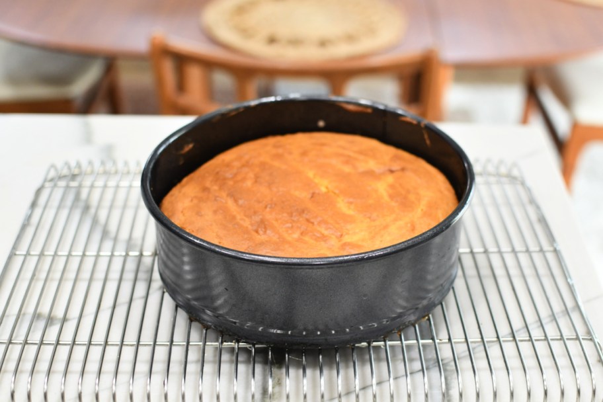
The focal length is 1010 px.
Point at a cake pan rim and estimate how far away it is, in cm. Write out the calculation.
Position in the image: (323, 259)
Opposite edges: (141, 188), (471, 190)
Apparent size = sqrt((471 - 141)^2 + (190 - 188)^2) = 330 px
Actual size: about 25.7 cm
Distance = focal length * actual size / apparent size = 1010 * 25.7 / 330 = 78.7 cm
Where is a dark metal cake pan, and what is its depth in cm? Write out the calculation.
Position in the image: (305, 281)
Opposite edges: (157, 226), (456, 244)
Apparent size = sqrt((456 - 157)^2 + (244 - 226)^2) = 300 px
Actual size: about 23.9 cm
Distance = focal length * actual size / apparent size = 1010 * 23.9 / 300 = 80.5 cm
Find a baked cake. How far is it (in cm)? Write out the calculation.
Position in the image: (311, 196)
Opposite edges: (162, 201), (453, 190)
Apparent size = sqrt((453 - 162)^2 + (201 - 190)^2) = 291 px
Actual size: about 25.3 cm
Distance = focal length * actual size / apparent size = 1010 * 25.3 / 291 = 87.8 cm
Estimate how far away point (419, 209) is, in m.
0.869
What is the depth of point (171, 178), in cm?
93.2
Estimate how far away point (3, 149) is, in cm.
110.5
